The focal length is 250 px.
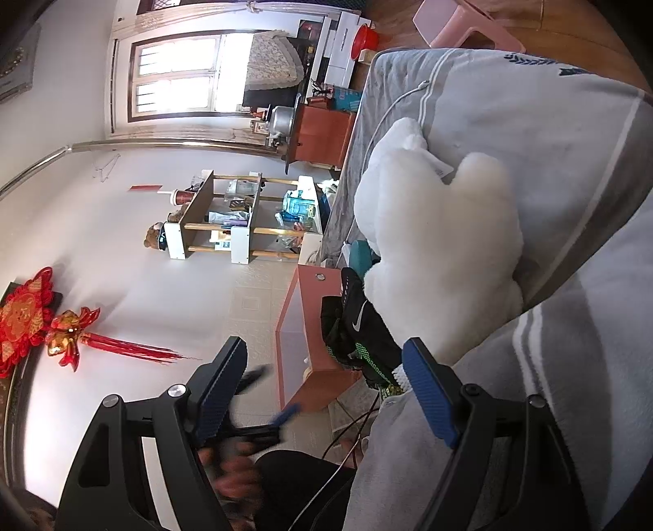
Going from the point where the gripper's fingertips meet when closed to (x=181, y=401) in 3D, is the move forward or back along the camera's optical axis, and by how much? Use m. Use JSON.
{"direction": "back", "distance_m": 0.064}

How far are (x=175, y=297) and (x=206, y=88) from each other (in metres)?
1.777

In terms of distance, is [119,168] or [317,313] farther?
[119,168]

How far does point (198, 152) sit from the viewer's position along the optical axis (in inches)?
56.04

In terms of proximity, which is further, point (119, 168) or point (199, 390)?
point (119, 168)

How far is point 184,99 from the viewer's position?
4.916 ft

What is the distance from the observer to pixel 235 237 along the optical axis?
86.8cm

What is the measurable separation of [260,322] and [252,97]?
1.651 m

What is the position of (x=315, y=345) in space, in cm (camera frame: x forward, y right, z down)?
(44.7, -1.3, 13.7)

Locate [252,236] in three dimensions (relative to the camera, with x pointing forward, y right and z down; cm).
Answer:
(90.4, -26.2, -12.7)

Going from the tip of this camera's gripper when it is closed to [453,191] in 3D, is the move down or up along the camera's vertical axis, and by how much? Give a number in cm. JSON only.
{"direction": "up", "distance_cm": 9.0}

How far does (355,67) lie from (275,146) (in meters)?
0.842

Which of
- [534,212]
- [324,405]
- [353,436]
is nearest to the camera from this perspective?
[534,212]

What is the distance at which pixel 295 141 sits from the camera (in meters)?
1.276

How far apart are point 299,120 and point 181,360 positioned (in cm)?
126.9

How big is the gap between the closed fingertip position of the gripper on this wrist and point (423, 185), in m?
0.122

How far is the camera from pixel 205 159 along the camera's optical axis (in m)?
1.374

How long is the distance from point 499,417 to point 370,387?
433 millimetres

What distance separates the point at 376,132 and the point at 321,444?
78.9 cm

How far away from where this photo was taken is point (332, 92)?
121.6 cm

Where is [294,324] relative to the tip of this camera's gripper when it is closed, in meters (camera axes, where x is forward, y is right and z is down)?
(0.653, -0.091, 0.133)

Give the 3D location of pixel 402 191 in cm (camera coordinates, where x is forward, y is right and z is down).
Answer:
(16.4, 5.6, -5.6)

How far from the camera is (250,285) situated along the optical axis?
0.908 m

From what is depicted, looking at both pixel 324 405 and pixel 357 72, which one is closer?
pixel 324 405

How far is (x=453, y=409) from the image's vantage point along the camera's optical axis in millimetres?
65

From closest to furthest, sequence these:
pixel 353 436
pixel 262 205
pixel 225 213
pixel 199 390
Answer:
1. pixel 199 390
2. pixel 353 436
3. pixel 225 213
4. pixel 262 205

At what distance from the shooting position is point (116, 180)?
1.103 metres
